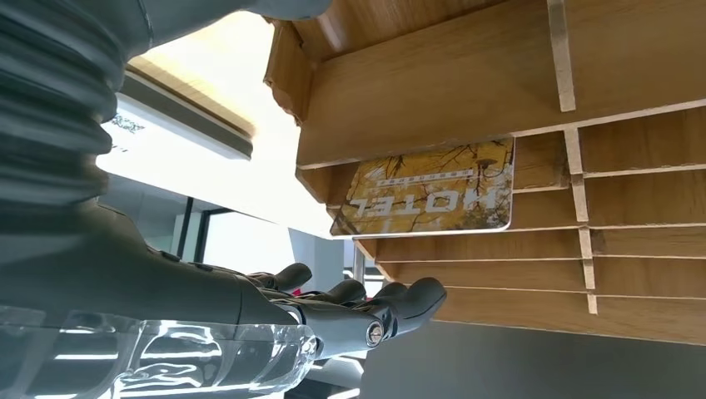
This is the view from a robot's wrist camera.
- What is the depth value of the spot at column 364, row 36 in cm? A rough figure will do. Just the number.
= 15
- What is the depth value of the spot at column 335, row 155 in cm? A rough figure will do. Just the number.
= 14
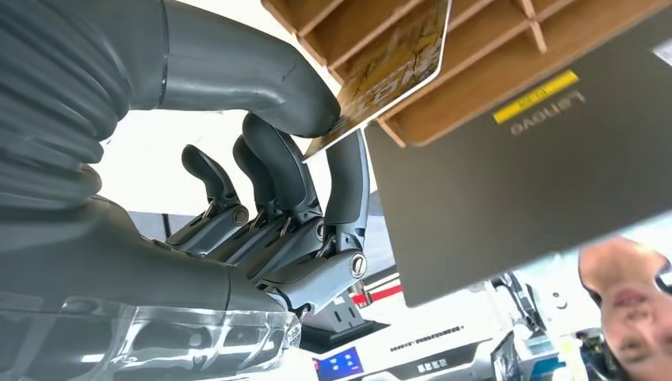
- What is the depth value of the spot at column 257, row 21 in cm? A rough figure will do. Just the number.
= 28
- What is the depth value of the spot at column 590, row 17 in cm? A rough figure will do. Just the number.
= 21
